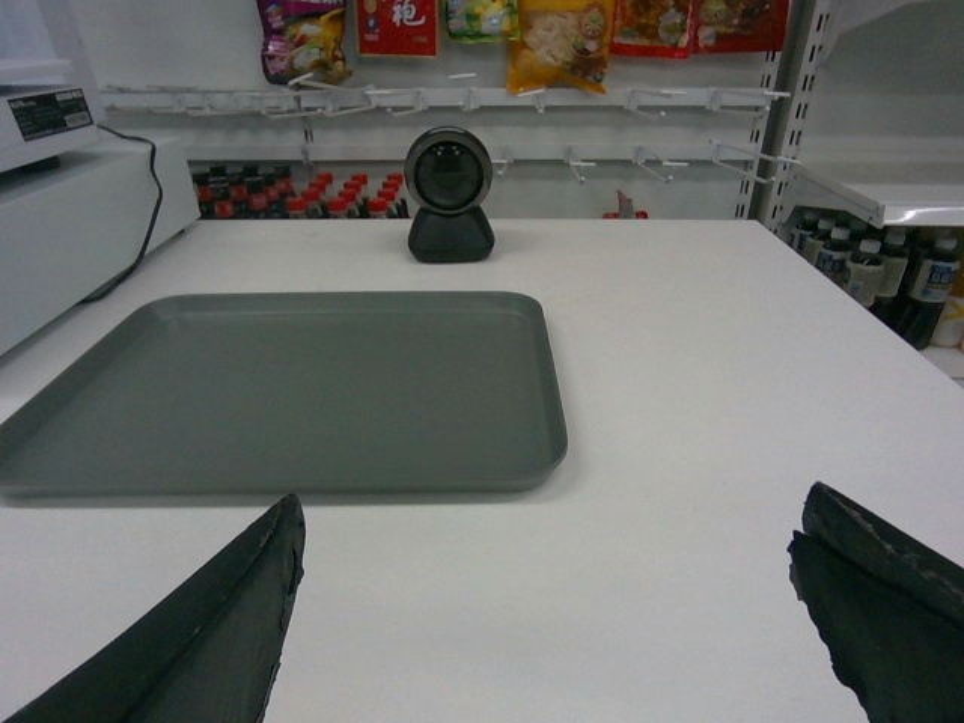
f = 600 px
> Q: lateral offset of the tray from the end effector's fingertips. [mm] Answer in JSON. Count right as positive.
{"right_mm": -88}
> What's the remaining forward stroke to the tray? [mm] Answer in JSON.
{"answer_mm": 287}
